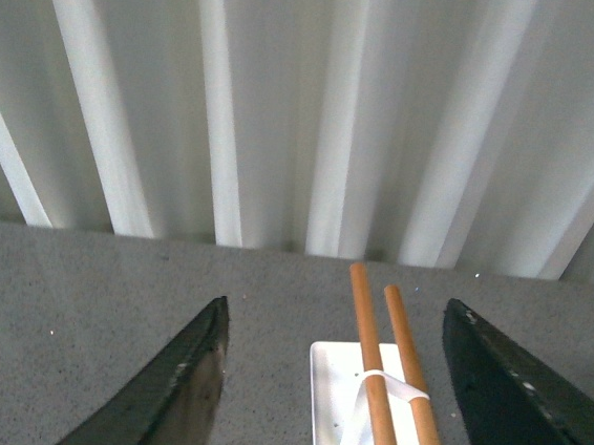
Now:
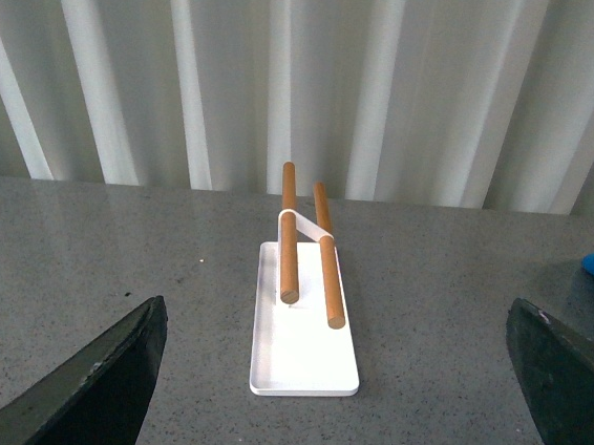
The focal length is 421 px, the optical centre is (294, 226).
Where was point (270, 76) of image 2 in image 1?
[324, 126]
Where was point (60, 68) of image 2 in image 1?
[59, 102]
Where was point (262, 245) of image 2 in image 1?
[313, 345]
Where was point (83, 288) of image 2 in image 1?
hidden
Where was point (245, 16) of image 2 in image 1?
[297, 51]
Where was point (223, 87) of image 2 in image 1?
[263, 136]
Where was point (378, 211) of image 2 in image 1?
[442, 284]
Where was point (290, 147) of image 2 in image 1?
[342, 208]
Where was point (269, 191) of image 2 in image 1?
[310, 251]
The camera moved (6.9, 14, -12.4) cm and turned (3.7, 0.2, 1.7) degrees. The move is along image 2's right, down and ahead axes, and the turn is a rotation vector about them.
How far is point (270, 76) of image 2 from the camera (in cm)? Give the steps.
Same point in image 1: (324, 126)
Lens distortion: small
Without the rotation = (324, 126) rotated by (-3.7, -0.2, -1.7) degrees = (320, 154)
Shift in y = 154 − 76 = 78 px
Pixels from centre = 154 − 226 = -72 px
Depth = (focal length × move down − pixels from centre × move ahead) / shift = (421 × 14 − (-72) × (-12.4)) / 78 = (5894 − 892.8) / 78 = 5001.2 / 78 = 64.1 cm
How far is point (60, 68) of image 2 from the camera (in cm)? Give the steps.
Same point in image 1: (59, 102)
Lens distortion: small
Without the rotation = (59, 102) rotated by (-3.7, -0.2, -1.7) degrees = (58, 138)
Shift in y = 138 − 68 = 70 px
Pixels from centre = 138 − 226 = -88 px
Depth = (focal length × move down − pixels from centre × move ahead) / shift = (421 × 14 − (-88) × (-12.4)) / 70 = (5894 − 1091.2) / 70 = 4802.8 / 70 = 68.6 cm
